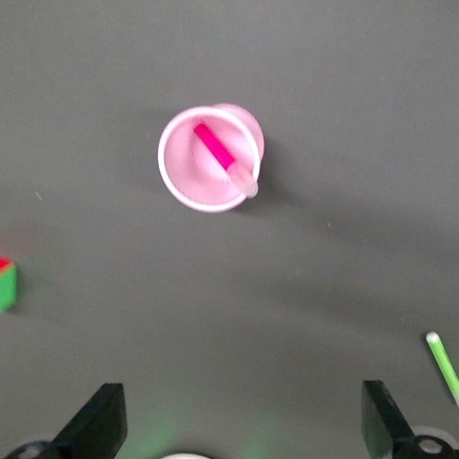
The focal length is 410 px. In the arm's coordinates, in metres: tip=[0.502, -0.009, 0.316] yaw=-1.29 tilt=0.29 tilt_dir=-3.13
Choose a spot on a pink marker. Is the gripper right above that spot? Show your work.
Pink marker: pixel (241, 177)
Where the gripper would land: (283, 206)
Gap right in the image ≈ -0.032 m
Gap up in the image ≈ 0.053 m
Image right, in the arm's axes = (cos(yaw), sin(yaw)) = (cos(-1.29), sin(-1.29)) = (0.277, -0.961)
Image up, in the arm's axes = (-sin(yaw), cos(yaw)) = (0.961, 0.277)
Move = gap right × image right + gap up × image up = -0.032 × (0.277, -0.961) + 0.053 × (0.961, 0.277) = (0.042, 0.045) m
New position = tip + move = (0.502, -0.009) + (0.042, 0.045) = (0.544, 0.036) m
Distance to move = √(0.042² + 0.045²) = 0.062 m
Lined up (within 0.02 m)? 0.062 ≥ 0.02, so no
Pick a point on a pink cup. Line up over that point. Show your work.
Pink cup: pixel (194, 177)
Where the gripper would land: (283, 206)
Gap right in the image ≈ -0.089 m
Gap up in the image ≈ 0.042 m
Image right, in the arm's axes = (cos(yaw), sin(yaw)) = (cos(-1.29), sin(-1.29)) = (0.277, -0.961)
Image up, in the arm's axes = (-sin(yaw), cos(yaw)) = (0.961, 0.277)
Move = gap right × image right + gap up × image up = -0.089 × (0.277, -0.961) + 0.042 × (0.961, 0.277) = (0.016, 0.097) m
New position = tip + move = (0.502, -0.009) + (0.016, 0.097) = (0.518, 0.088) m
Distance to move = √(0.016² + 0.097²) = 0.098 m
Already lined up (within 0.02 m)? 0.098 ≥ 0.02, so no
